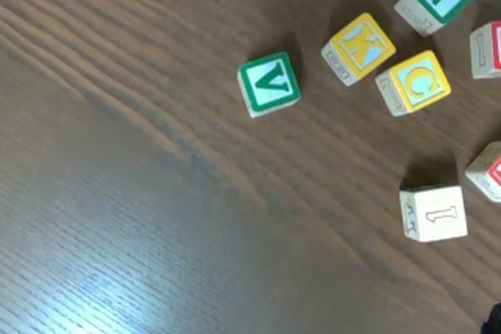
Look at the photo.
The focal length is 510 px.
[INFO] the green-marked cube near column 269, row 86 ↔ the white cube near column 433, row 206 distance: 122 mm.
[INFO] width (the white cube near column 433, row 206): 35 mm.
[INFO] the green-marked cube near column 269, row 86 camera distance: 302 mm.
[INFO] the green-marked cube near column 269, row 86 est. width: 33 mm.
